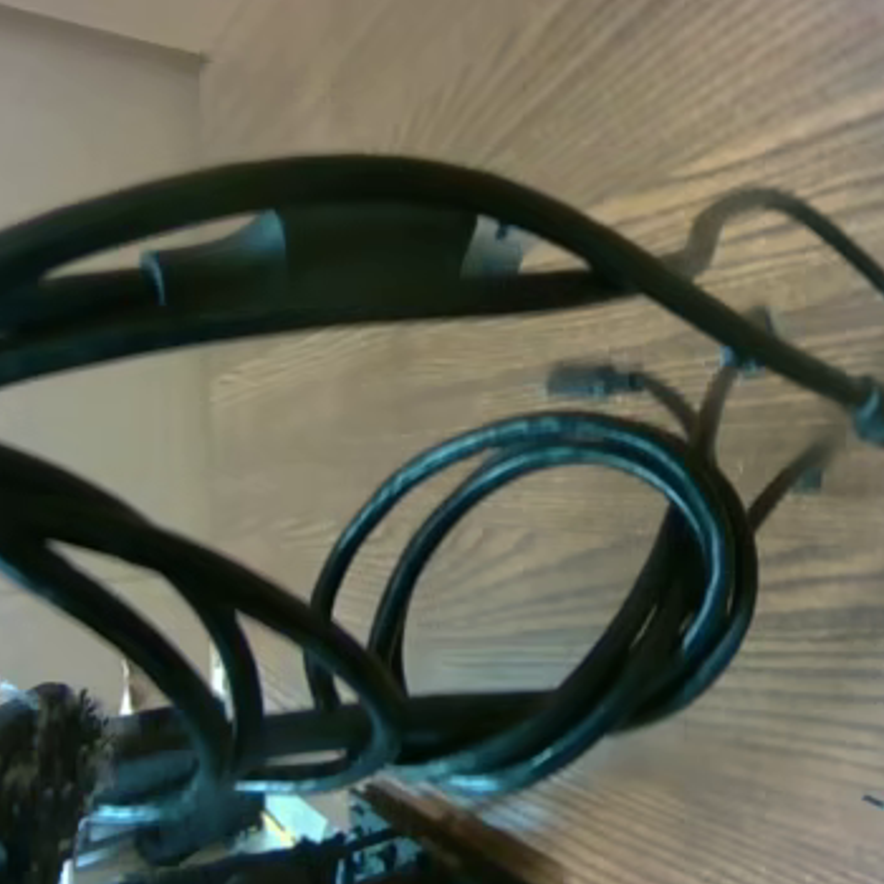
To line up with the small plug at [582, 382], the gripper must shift right.
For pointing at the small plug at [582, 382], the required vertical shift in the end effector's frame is down.
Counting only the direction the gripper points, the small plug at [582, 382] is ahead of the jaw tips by 32.4cm.
